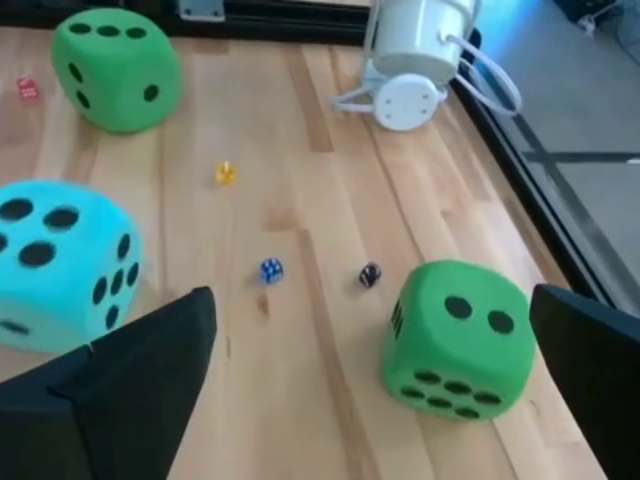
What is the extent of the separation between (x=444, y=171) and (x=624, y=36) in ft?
11.60

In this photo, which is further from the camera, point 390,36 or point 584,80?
point 584,80

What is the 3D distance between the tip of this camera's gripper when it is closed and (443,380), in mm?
167

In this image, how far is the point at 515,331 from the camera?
253 millimetres

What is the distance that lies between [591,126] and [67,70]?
2.53 metres

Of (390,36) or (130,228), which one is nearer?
(130,228)

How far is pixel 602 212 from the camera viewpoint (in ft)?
5.98

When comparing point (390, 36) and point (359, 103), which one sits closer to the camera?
point (390, 36)

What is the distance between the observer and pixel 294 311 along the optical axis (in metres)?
0.33

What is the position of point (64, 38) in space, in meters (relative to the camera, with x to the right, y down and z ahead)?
(-0.207, -0.164, 0.363)

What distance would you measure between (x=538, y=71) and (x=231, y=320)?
2.78 m

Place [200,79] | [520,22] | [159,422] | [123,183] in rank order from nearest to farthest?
[159,422]
[123,183]
[200,79]
[520,22]

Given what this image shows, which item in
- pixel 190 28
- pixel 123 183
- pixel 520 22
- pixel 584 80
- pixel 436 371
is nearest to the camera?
pixel 436 371

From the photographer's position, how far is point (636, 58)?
2.86 metres

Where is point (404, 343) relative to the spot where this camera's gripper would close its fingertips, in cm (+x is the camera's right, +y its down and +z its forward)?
(3.3, 4.3, 14.6)

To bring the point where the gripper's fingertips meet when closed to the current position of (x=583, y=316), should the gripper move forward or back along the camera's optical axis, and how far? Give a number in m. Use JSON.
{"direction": "back", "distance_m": 0.023}

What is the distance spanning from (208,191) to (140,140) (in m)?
0.09

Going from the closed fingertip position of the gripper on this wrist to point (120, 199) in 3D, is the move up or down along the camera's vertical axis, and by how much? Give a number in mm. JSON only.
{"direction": "up", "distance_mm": 52}

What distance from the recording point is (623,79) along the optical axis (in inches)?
103.32

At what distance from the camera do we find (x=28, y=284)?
9.01 inches

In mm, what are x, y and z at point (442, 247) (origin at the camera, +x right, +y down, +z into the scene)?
(111, 7, 388)

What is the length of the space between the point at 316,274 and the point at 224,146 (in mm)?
164

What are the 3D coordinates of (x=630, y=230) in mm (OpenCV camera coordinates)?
(1332, -42, 1779)

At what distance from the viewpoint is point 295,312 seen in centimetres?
32.8

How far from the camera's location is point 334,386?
0.982 ft

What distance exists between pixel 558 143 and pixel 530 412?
7.031ft

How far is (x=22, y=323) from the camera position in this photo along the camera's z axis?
9.74 inches
